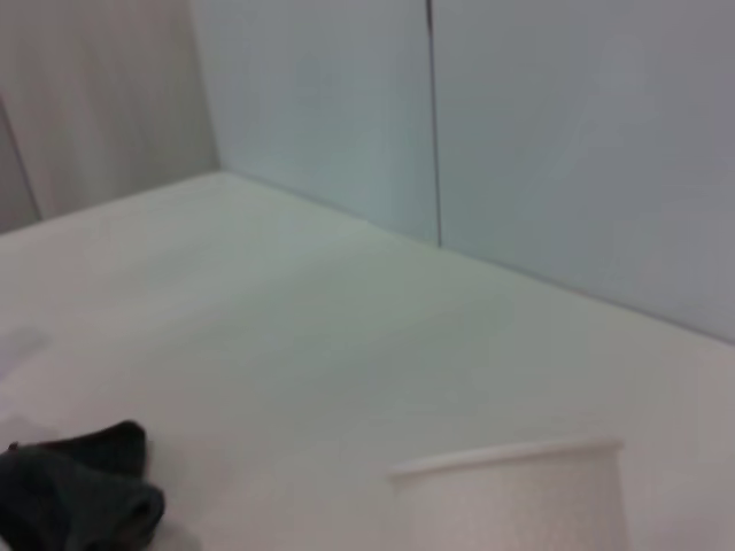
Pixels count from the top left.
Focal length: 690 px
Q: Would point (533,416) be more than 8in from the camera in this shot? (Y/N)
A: Y
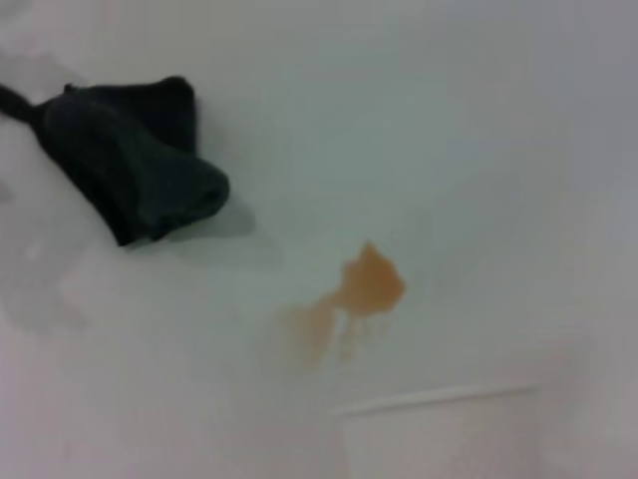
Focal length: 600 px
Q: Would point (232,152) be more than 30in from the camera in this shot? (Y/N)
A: N
